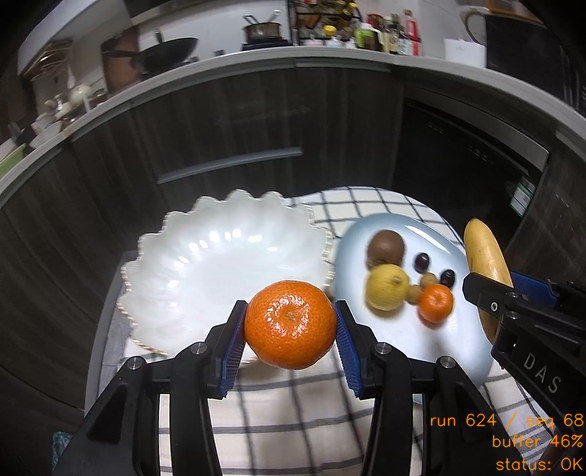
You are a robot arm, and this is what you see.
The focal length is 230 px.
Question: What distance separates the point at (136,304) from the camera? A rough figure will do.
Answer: 238 millimeters or so.

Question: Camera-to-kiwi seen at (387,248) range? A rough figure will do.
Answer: Close to 280 millimeters.

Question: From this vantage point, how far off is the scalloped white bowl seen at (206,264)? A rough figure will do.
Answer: The camera is 344 millimeters from the scalloped white bowl seen at (206,264).

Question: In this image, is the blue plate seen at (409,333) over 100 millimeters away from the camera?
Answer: yes

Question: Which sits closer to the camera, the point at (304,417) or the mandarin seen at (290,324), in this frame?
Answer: The nearer one is the mandarin seen at (290,324).

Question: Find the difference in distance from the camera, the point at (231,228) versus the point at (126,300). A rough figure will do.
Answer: by 151 millimeters

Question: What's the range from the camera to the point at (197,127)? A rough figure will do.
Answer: Maybe 672 millimeters.

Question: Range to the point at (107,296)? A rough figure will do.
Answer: The point at (107,296) sits about 806 millimeters away.

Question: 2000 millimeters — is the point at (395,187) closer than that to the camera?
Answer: yes

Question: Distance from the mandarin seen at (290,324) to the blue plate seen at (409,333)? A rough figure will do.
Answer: Best guess: 220 millimeters.

